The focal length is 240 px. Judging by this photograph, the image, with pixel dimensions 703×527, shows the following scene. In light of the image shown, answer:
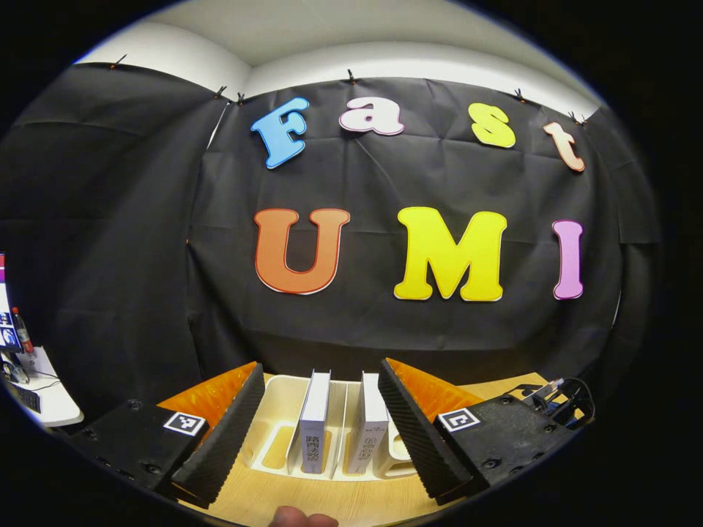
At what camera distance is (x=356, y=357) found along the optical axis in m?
0.625

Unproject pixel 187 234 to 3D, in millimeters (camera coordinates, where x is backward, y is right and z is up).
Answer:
(-670, -576, 121)

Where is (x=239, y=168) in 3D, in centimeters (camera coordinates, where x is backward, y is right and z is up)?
(-71.3, -40.1, 40.1)

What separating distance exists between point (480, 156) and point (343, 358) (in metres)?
0.846

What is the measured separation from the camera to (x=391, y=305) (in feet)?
2.022

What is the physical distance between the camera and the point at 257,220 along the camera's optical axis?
0.673 metres

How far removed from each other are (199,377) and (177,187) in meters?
0.809

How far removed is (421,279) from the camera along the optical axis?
606 mm

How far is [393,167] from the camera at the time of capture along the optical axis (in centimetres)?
63.9

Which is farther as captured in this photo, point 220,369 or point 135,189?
point 220,369

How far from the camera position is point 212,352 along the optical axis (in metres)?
0.679

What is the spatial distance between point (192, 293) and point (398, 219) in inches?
28.68

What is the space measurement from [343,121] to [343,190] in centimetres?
32.3

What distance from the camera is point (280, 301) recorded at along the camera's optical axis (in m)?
0.656

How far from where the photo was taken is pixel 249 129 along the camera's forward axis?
2.426 feet

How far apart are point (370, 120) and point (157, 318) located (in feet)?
3.421

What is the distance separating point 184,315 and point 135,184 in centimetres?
54.7

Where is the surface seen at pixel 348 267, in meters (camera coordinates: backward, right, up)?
(-0.637, -0.007, -0.013)

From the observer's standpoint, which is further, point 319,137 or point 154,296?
point 319,137

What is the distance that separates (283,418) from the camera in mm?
374
